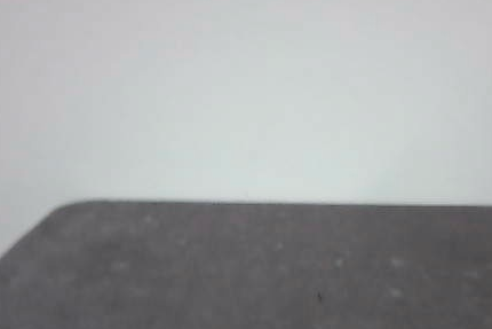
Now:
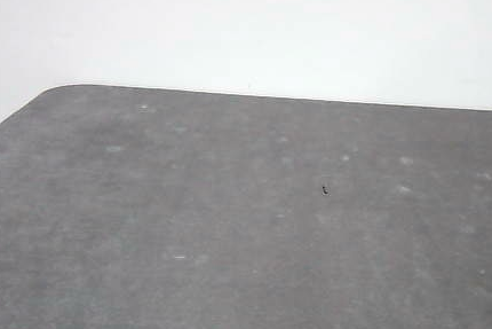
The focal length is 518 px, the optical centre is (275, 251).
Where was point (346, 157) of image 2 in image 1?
[339, 262]
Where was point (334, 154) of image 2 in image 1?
[328, 259]
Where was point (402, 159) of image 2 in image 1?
[393, 261]
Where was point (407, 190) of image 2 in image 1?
[399, 294]
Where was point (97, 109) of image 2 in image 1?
[104, 225]
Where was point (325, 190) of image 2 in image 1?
[320, 298]
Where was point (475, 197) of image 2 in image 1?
[465, 298]
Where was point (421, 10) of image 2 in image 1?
[401, 122]
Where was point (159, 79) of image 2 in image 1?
[162, 193]
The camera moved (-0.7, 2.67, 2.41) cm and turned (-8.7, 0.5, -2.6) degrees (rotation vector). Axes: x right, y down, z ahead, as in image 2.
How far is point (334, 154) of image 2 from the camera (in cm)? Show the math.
In image 1: (328, 259)
Lens distortion: small
Without the rotation = (328, 259) rotated by (8.7, -0.5, 2.6) degrees = (325, 182)
Parallax in y = 182 - 154 = 28 px
Pixels from centre = 182 - 251 = -69 px
Depth = (focal length * move down - pixels from centre * move ahead) / parallax = (518 * 2.67 - (-69) * 2.41) / 28 = (1383.06 - (-166.29)) / 28 = 1549.35 / 28 = 55.3 cm
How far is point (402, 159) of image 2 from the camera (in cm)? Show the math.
In image 1: (393, 261)
Lens distortion: small
Without the rotation = (393, 261) rotated by (8.7, -0.5, 2.6) degrees = (390, 187)
Parallax in y = 187 - 159 = 28 px
Pixels from centre = 187 - 251 = -64 px
Depth = (focal length * move down - pixels from centre * move ahead) / parallax = (518 * 2.67 - (-64) * 2.41) / 28 = (1383.06 - (-154.24)) / 28 = 1537.3 / 28 = 54.9 cm
